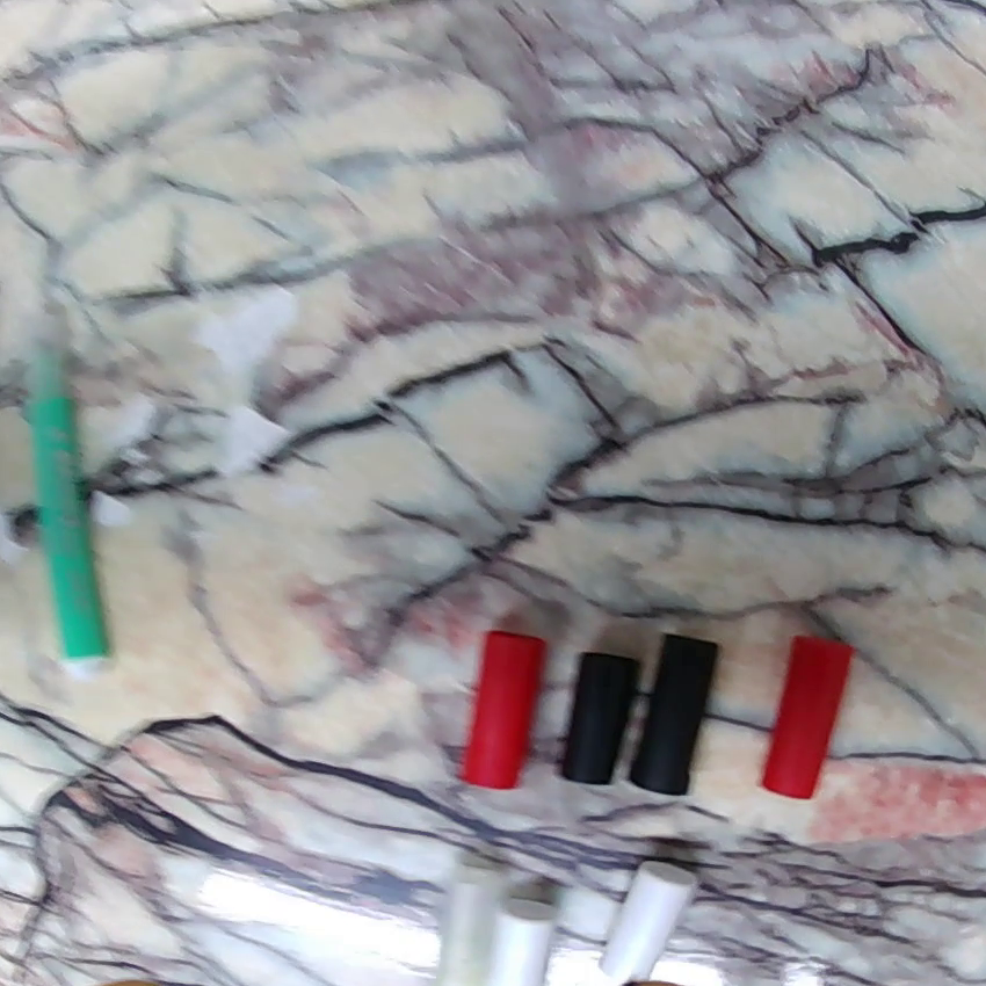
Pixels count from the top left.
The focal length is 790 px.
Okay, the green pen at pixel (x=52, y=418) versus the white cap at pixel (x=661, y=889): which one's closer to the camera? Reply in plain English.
Of the green pen at pixel (x=52, y=418) and the white cap at pixel (x=661, y=889), the camera is closer to the white cap.
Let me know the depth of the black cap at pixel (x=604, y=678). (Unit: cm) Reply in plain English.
The depth of the black cap at pixel (x=604, y=678) is 18.0 cm.
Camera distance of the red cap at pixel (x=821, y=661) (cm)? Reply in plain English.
From the viewpoint of this photo, the red cap at pixel (x=821, y=661) is 16.2 cm away.
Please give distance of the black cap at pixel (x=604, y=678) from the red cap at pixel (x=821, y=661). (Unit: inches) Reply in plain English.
Taking depth into account, the black cap at pixel (x=604, y=678) and the red cap at pixel (x=821, y=661) are 2.1 in apart.
